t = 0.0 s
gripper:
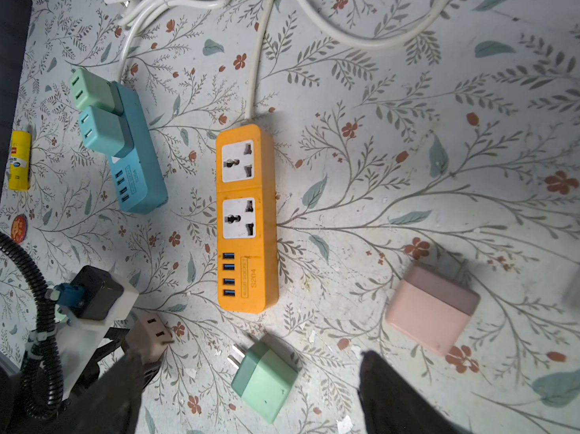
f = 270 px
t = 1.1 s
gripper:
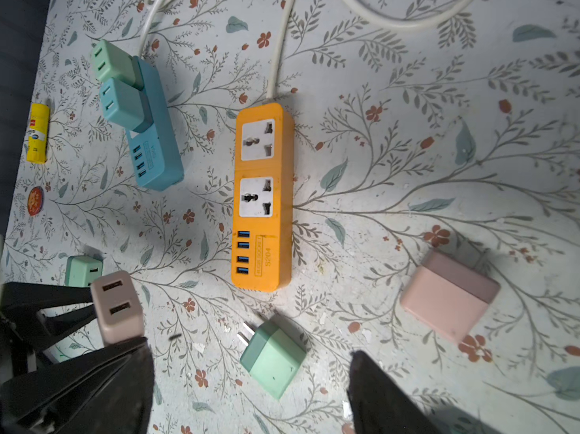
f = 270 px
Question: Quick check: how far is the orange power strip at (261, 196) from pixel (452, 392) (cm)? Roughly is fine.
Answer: 20

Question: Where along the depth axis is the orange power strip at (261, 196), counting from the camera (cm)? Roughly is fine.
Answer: 24

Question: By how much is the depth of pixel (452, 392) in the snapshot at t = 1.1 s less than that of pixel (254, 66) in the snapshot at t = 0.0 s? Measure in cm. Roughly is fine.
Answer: 6

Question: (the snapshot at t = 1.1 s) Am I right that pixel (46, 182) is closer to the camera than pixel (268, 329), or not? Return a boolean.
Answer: False

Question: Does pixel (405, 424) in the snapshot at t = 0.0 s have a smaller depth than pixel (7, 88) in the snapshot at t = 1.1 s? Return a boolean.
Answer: True

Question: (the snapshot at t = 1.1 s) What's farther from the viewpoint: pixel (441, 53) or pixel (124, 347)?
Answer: pixel (441, 53)

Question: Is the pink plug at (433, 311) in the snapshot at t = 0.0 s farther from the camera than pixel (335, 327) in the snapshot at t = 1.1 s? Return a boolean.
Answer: False

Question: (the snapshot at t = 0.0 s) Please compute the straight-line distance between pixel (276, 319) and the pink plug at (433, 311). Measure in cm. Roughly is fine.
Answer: 13

